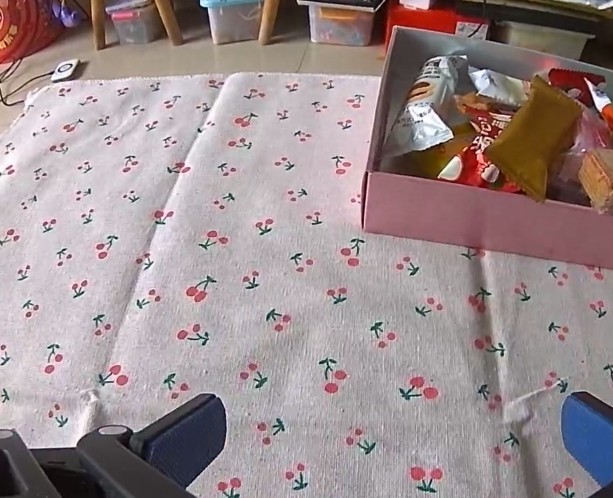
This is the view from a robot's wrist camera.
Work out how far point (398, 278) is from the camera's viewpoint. Close to 277 mm.
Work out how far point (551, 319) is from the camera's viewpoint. Close to 259 mm.
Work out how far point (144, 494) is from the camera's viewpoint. Close to 74 mm.
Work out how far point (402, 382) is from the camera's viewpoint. Close to 236 mm.
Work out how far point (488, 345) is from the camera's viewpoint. Close to 249 mm.
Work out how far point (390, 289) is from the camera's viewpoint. Close to 273 mm.
